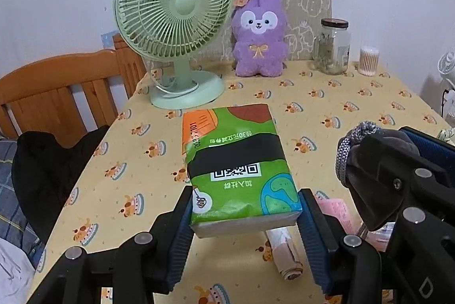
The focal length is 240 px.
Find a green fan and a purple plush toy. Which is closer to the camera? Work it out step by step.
Green fan: at (172, 10), depth ≈ 34.2 cm
Purple plush toy: at (259, 38), depth ≈ 56.0 cm
Depths: 34.2 < 56.0
Closer: green fan
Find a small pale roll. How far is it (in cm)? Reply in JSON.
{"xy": [285, 253], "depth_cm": 20.2}
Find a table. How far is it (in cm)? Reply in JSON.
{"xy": [362, 106], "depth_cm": 46.3}
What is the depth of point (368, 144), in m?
0.11
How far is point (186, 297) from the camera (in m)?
0.19
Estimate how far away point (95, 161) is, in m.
0.36
